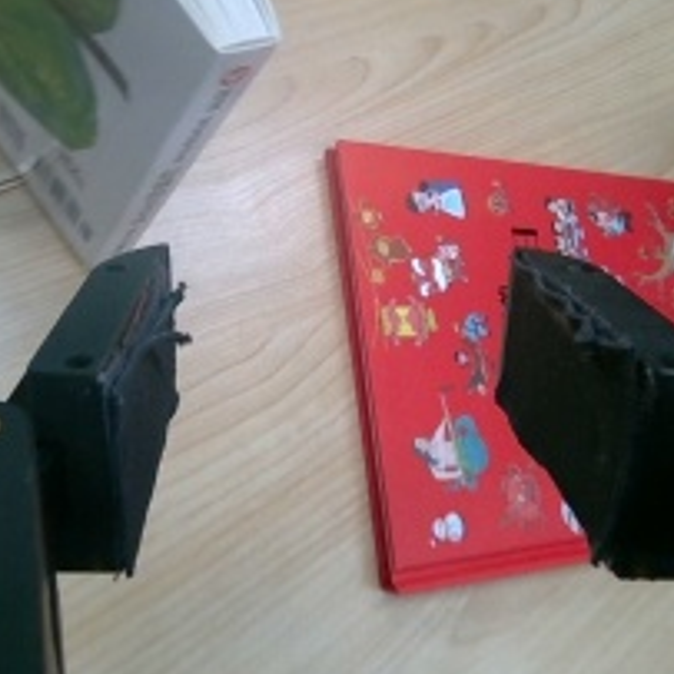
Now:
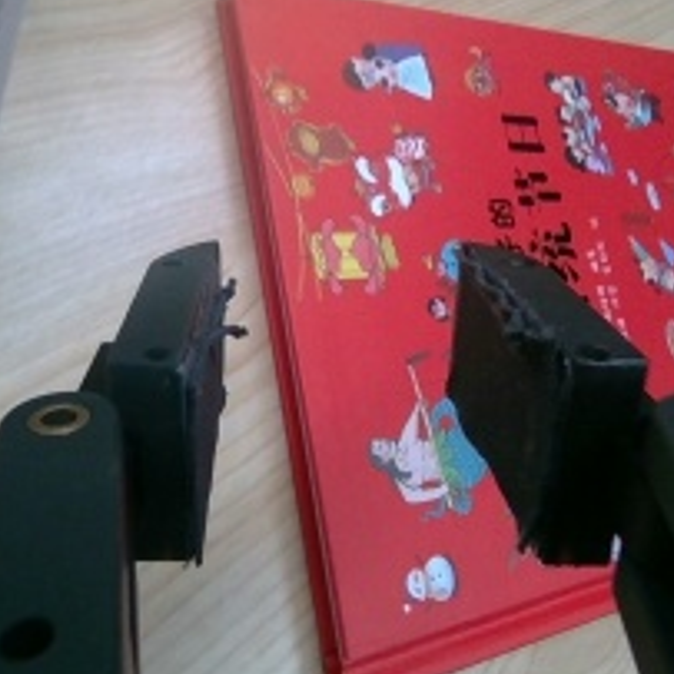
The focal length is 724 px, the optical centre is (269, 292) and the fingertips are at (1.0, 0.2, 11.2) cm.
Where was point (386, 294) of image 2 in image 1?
[428, 347]
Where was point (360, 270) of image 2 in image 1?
[411, 331]
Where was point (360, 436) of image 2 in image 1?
[408, 435]
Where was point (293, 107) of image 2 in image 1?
[374, 225]
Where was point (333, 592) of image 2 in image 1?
[387, 527]
